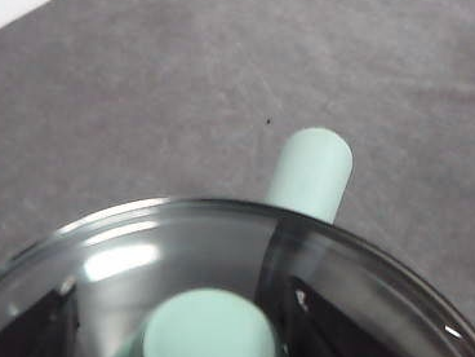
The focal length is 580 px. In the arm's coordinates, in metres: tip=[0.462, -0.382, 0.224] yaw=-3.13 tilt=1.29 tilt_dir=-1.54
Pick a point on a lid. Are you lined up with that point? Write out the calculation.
Lid: at (134, 254)
Where the gripper would land if it went straight down: (184, 298)
Offset right in the image ≈ -0.020 m
Offset up in the image ≈ 0.059 m
Image right, in the arm's axes = (cos(yaw), sin(yaw)) = (cos(-3.13), sin(-3.13)) = (-1.000, -0.012)
Image up, in the arm's axes = (-sin(yaw), cos(yaw)) = (0.012, -1.000)
Move = offset right × image right + offset up × image up = -0.020 × (-1.000, -0.012) + 0.059 × (0.012, -1.000) = (0.021, -0.059) m
New position = tip + move = (0.462, -0.382) + (0.021, -0.059) = (0.483, -0.441) m
Distance to move = √(0.021² + (-0.059)²) = 0.063 m
Lined up (within 0.02 m)? 0.063 ≥ 0.02, so no
